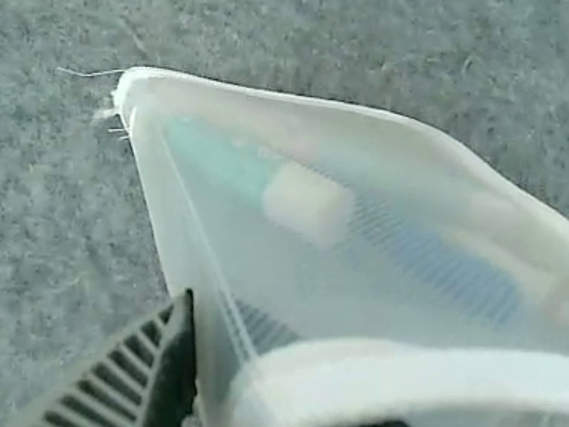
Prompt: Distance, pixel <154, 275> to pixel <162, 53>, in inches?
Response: About 3.3in.

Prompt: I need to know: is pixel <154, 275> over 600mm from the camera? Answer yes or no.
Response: No.

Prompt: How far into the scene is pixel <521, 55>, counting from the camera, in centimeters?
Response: About 30.0cm.

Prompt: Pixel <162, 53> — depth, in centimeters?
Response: About 26.1cm.

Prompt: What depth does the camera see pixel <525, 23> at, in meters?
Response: About 0.303m.

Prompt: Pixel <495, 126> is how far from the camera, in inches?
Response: About 11.6in.

